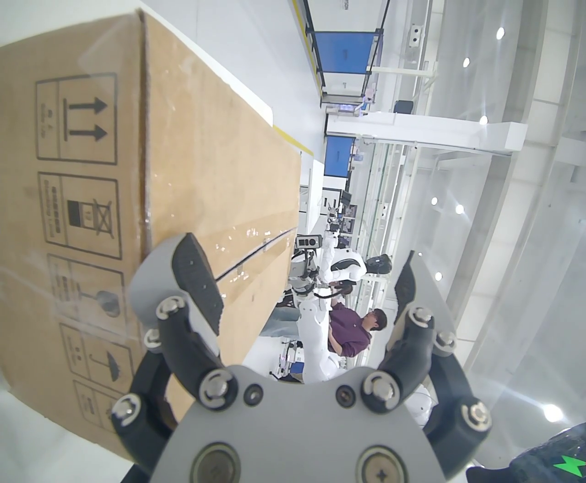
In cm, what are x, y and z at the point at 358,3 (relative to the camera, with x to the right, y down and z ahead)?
(72.3, -291.8, 245.9)

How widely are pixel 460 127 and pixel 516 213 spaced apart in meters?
1.987

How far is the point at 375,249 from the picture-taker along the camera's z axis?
267.65 inches

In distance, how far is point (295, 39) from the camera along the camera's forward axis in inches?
108.00

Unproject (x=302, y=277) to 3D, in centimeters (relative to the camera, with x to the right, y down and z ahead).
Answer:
(1.0, 8.3, 50.2)

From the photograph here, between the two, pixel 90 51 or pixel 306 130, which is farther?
pixel 306 130

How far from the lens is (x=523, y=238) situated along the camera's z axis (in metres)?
3.733

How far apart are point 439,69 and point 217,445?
661.4cm

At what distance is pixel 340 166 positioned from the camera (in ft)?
20.965

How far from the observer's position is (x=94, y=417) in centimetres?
12.0

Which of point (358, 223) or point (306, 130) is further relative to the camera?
point (358, 223)

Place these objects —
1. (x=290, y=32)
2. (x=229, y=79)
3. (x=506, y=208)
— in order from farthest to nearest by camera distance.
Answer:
(x=506, y=208)
(x=290, y=32)
(x=229, y=79)

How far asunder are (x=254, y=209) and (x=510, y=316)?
5594 millimetres

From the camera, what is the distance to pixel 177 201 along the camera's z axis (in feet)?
0.329

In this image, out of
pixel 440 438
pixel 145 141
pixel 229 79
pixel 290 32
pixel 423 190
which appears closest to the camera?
pixel 440 438

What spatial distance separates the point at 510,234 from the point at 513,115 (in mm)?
2162

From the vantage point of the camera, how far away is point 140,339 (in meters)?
0.095

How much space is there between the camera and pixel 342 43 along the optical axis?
10.712 ft

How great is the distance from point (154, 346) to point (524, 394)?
5584 millimetres

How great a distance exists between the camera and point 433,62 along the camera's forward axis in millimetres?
4484

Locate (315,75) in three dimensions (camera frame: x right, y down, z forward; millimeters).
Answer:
(323, -3283, 4209)

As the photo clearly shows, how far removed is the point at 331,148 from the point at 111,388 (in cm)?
688.0

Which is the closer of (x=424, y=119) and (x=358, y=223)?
(x=424, y=119)
